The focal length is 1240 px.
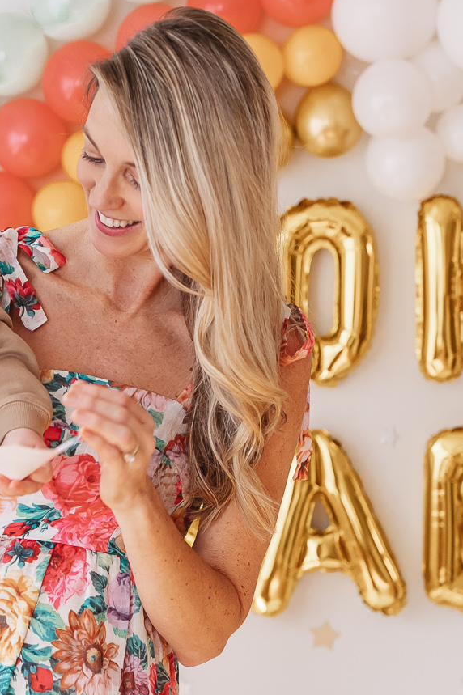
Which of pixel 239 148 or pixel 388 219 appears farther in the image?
pixel 388 219

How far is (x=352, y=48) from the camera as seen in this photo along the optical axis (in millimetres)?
2420

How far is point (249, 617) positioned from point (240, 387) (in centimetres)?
128

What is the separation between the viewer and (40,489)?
136 cm

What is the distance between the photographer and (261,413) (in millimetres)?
1468

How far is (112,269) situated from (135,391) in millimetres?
171

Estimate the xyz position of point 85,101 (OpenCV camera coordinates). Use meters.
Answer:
(-0.18, -0.30, 1.52)

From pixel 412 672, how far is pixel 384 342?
2.31 ft

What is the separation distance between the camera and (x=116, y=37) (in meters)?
2.49

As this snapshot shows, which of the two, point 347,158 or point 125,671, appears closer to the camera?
point 125,671

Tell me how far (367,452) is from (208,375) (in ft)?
3.87

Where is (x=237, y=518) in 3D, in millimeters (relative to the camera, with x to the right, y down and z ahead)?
(7, 202, 1462)

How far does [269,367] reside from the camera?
4.79ft

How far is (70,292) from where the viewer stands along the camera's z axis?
153 centimetres

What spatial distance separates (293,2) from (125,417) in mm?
1382

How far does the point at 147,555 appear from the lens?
132 cm

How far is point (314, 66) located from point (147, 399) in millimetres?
1164

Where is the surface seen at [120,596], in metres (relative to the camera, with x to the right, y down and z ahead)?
(-0.13, 0.28, 1.39)

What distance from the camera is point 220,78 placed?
1417 millimetres

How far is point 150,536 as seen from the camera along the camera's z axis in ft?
4.30

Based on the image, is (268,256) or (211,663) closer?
(268,256)
